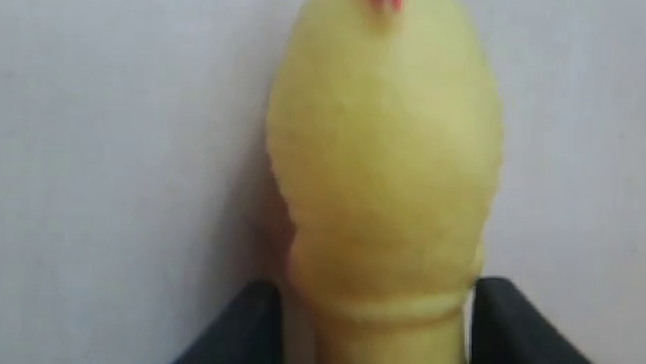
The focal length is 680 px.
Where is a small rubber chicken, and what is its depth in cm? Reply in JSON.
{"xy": [383, 126], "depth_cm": 9.1}
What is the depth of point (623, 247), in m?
0.179
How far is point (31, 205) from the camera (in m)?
0.118
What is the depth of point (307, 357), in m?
0.134
